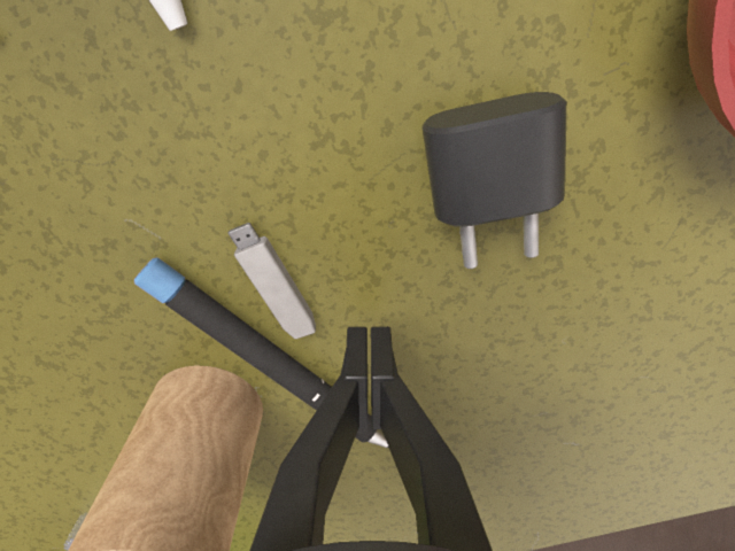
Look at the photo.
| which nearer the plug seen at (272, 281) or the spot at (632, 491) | plug seen at (272, 281) |
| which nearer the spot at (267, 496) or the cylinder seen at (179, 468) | cylinder seen at (179, 468) |
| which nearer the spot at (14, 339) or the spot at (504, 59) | spot at (504, 59) |
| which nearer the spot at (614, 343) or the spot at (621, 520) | spot at (614, 343) |
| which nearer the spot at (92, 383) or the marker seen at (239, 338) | marker seen at (239, 338) |
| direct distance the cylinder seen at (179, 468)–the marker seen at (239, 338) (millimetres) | 45 |
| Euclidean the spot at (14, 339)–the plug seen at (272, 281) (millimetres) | 108 |
